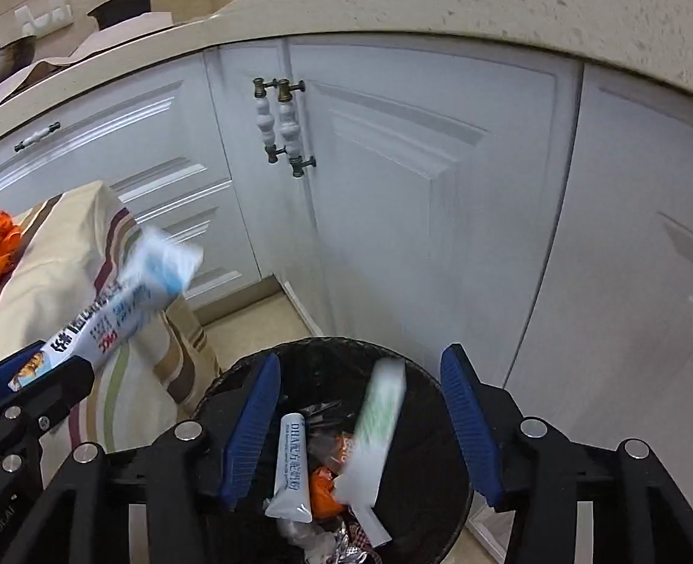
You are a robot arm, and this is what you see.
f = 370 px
Camera distance of the orange scrap @ (325, 494)? Tell me briefly.

343 millimeters or so.

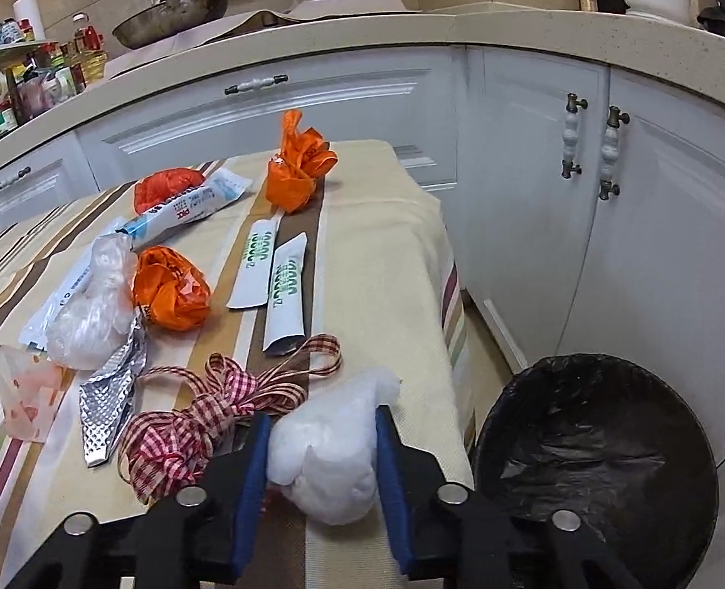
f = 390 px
Camera distance of the point at (508, 228)? Tell me briefly.

711 millimeters or so.

